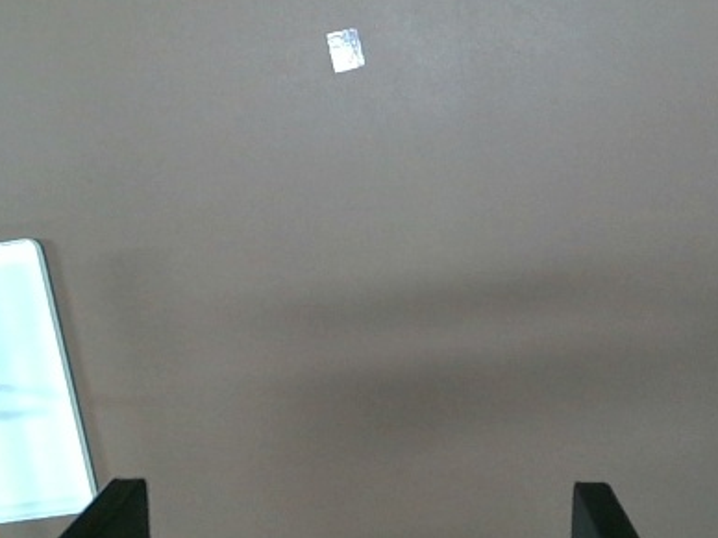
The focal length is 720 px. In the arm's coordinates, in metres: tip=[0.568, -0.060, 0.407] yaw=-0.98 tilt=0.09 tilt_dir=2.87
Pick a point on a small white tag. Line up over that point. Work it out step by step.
Small white tag: pixel (343, 41)
Going straight down, the gripper lands at: (431, 227)
Error right in the image: about -0.066 m
Error up in the image: about 0.146 m
Image right, in the arm's axes = (cos(yaw), sin(yaw)) = (cos(-0.98), sin(-0.98)) = (0.557, -0.830)
Image up, in the arm's axes = (-sin(yaw), cos(yaw)) = (0.830, 0.557)
Move = error right * image right + error up * image up = -0.066 * (0.557, -0.830) + 0.146 * (0.830, 0.557) = (0.084, 0.136) m
Target = tip + move = (0.568, -0.060) + (0.084, 0.136) = (0.652, 0.076) m
Length of the move = sqrt(0.084^2 + 0.136^2) = 0.160 m
Lined up before the move (within 0.02 m)? 0.160 >= 0.02, so no
